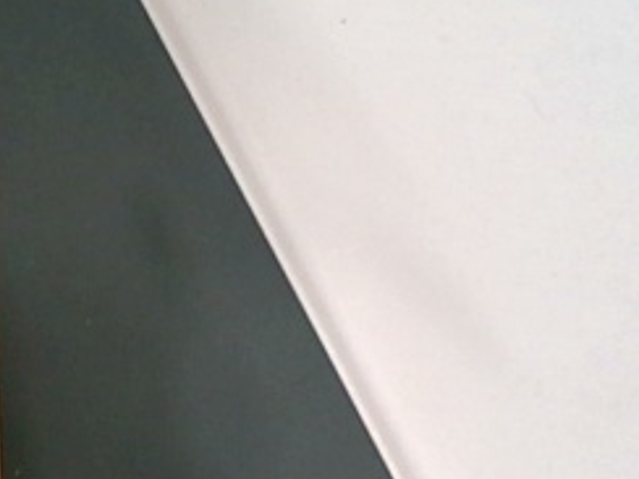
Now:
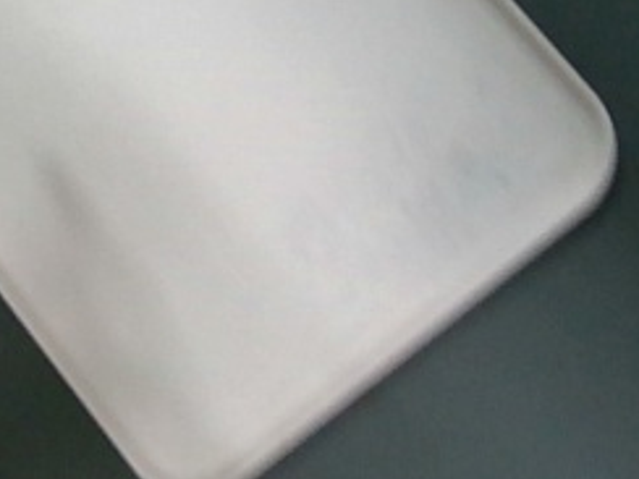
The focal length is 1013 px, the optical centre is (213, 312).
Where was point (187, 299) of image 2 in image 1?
[583, 413]
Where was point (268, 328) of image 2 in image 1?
out of view
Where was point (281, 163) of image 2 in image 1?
out of view
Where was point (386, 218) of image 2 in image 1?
out of view
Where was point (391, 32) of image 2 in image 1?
out of view
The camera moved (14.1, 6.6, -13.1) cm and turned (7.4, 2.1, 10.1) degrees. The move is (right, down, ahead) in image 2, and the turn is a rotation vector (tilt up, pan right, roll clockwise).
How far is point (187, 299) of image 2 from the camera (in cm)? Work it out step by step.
Match in image 1: (583, 413)
Lens distortion: small
Corrected for the turn = (583, 413) rotated by (-7.4, -2.1, -10.1) degrees = (571, 480)
Shift in x = 571 - 187 = 384 px
Pixels from centre = 571 - 213 = 358 px
Depth = (focal length · move right - pixels from centre · move ahead) / shift = (1013 · 14.1 - 358 · (-13.1)) / 384 = (14283.3 - (-4689.8)) / 384 = 18973.1 / 384 = 49.4 cm
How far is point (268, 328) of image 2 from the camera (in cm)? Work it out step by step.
Match in image 1: out of view, so can't triangulate
Depth ≈ 48.2 cm
